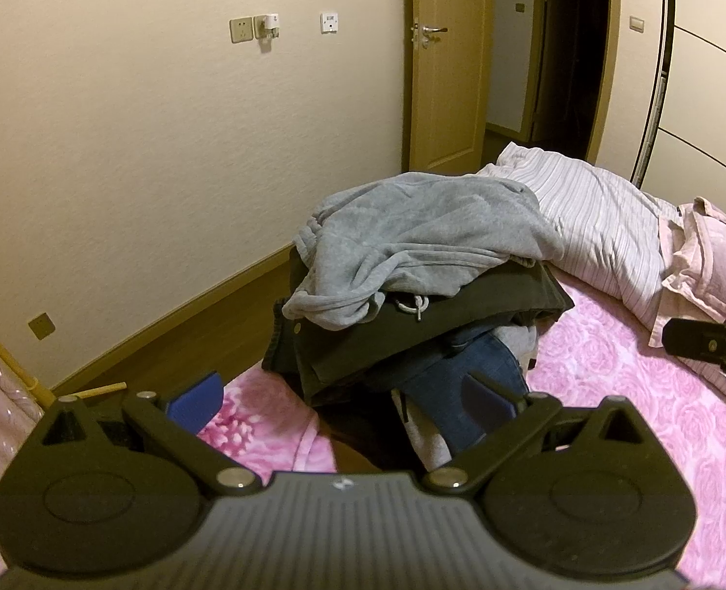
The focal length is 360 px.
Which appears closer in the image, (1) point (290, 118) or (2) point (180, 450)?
(2) point (180, 450)

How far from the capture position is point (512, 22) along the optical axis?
2.03 meters

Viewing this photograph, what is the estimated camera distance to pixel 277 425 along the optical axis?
53.1 cm

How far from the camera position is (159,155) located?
980 millimetres

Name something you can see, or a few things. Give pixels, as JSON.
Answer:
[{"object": "pink bedspread", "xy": [622, 391]}]

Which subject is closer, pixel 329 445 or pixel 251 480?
pixel 251 480

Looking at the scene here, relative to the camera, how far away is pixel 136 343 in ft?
4.13

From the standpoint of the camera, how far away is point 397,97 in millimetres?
1582

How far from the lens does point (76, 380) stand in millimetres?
1087

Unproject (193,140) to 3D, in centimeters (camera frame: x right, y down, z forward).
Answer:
(-55.7, -51.8, 104.4)

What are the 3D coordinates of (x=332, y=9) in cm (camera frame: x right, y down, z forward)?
(-10.2, -109.9, 109.0)

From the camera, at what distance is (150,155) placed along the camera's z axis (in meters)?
0.96

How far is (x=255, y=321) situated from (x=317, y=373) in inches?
42.95

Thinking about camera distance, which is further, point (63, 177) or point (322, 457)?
point (63, 177)

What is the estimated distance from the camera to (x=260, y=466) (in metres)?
0.48

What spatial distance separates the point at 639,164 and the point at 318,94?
5.869 ft

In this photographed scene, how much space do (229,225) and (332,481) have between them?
4.594ft

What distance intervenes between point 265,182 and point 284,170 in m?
0.10
